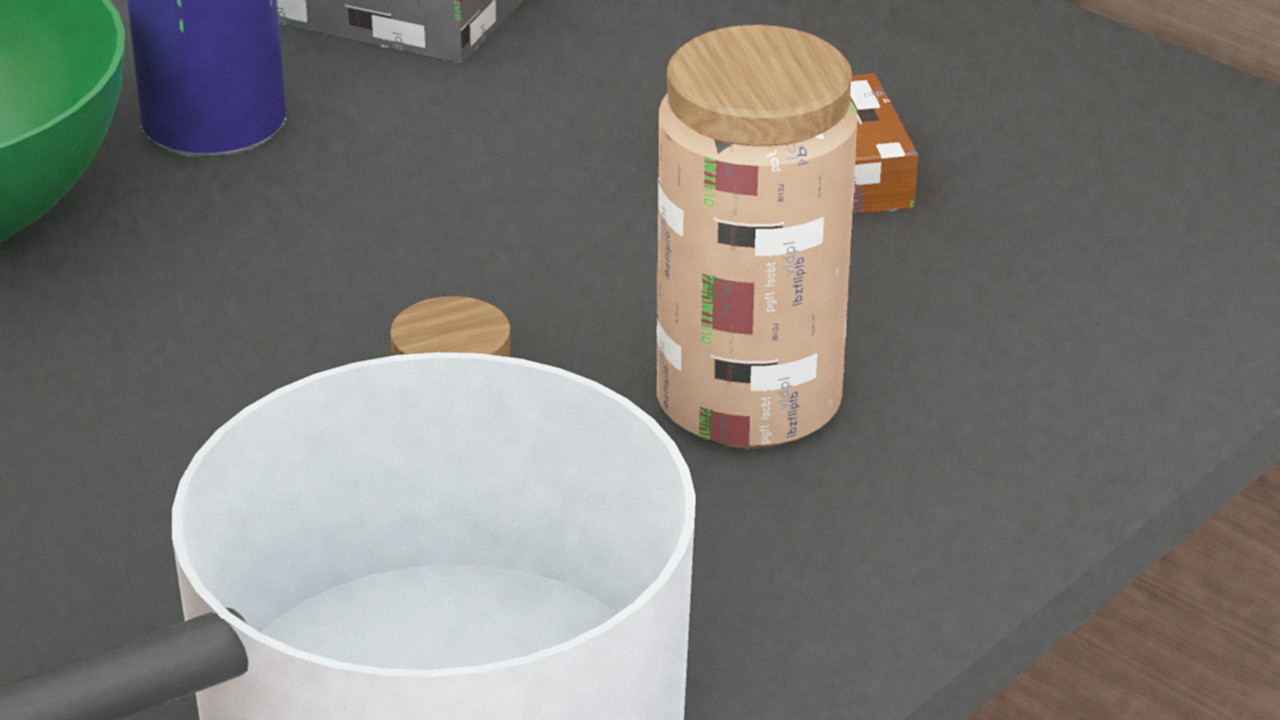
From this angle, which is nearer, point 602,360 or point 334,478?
point 334,478

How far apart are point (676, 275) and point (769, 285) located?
0.124 feet

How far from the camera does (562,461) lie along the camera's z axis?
1008 mm

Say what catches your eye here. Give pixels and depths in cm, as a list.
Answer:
- jar [754, 234]: 104.7 cm

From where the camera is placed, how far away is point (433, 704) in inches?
34.12

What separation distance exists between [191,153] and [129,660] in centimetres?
46.6

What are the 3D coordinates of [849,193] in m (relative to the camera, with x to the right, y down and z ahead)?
(0.078, -0.062, 1.065)

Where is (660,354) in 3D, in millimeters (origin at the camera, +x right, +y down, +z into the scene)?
(8, -2, 1111)

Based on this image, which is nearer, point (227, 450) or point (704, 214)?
point (227, 450)

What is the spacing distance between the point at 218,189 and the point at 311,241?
62 mm

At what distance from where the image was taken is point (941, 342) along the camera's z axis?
1171 mm

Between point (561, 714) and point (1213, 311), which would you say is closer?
point (561, 714)

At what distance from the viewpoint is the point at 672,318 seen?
109.0 centimetres

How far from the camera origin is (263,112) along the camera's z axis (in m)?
1.284

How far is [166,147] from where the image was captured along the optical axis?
4.219 ft

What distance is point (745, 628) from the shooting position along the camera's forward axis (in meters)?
1.024

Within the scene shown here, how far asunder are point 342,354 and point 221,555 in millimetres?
200

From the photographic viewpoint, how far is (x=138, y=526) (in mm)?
1070
